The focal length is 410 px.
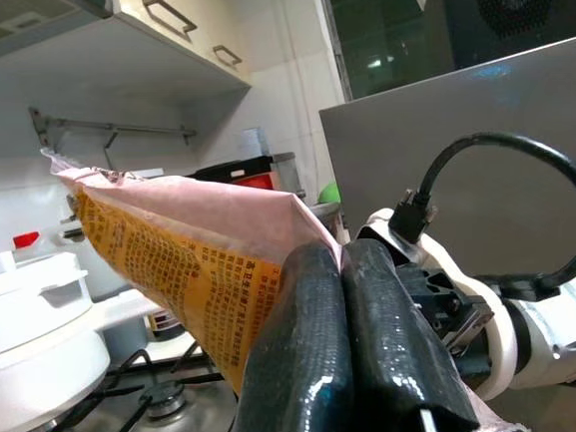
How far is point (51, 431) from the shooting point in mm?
469

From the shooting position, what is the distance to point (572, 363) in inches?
8.95

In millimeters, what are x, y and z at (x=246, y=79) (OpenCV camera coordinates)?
(-141, -458, 1374)

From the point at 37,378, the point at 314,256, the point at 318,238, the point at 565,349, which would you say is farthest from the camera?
the point at 37,378

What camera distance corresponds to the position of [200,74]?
1124 millimetres

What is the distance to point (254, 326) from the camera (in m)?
0.131

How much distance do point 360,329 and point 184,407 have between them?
490mm

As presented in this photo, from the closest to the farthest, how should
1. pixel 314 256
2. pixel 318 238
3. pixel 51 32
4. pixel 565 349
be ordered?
pixel 314 256
pixel 318 238
pixel 565 349
pixel 51 32

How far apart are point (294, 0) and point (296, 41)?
0.427 ft

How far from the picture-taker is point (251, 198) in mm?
116

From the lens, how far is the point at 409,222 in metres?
0.232

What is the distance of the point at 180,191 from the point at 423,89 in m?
0.398

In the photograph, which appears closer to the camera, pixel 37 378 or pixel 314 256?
pixel 314 256

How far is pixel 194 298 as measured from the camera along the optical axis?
13.8 centimetres

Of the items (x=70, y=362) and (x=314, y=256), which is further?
(x=70, y=362)

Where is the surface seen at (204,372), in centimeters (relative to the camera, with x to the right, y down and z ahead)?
(-11.8, 22.2, 56.8)

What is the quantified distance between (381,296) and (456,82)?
448mm

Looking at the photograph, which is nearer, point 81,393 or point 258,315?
point 258,315

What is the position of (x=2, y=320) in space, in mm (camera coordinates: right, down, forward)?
(-302, 111, 431)

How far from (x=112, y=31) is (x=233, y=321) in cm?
78.2

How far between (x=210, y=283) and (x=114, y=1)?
0.722 m

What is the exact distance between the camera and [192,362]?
604 mm

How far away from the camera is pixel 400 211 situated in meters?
0.236
